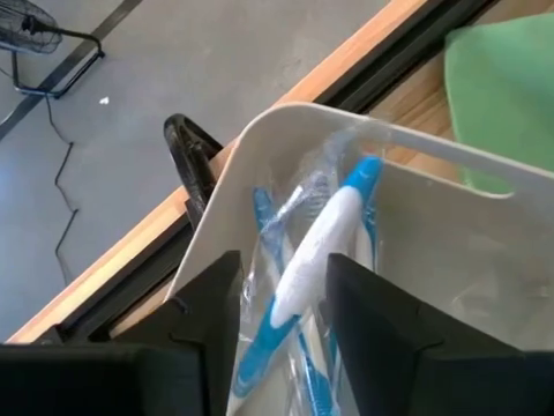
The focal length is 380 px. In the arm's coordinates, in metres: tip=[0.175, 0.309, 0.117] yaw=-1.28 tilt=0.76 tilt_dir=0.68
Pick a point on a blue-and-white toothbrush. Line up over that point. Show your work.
Blue-and-white toothbrush: pixel (309, 257)
Where the gripper would land: (303, 287)
Gap right in the image ≈ 0.004 m
Gap up in the image ≈ 0.009 m
Image right, in the arm's axes = (cos(yaw), sin(yaw)) = (cos(-1.28), sin(-1.28)) = (0.287, -0.958)
Image up, in the arm's axes = (-sin(yaw), cos(yaw)) = (0.958, 0.287)
Move = gap right × image right + gap up × image up = 0.004 × (0.287, -0.958) + 0.009 × (0.958, 0.287) = (0.010, -0.001) m
New position = tip + move = (0.175, 0.309) + (0.010, -0.001) = (0.185, 0.308) m
Distance to move = √(0.010² + (-0.001)²) = 0.010 m
Lined up before moving (within 0.02 m)? 0.010 < 0.02, so yes
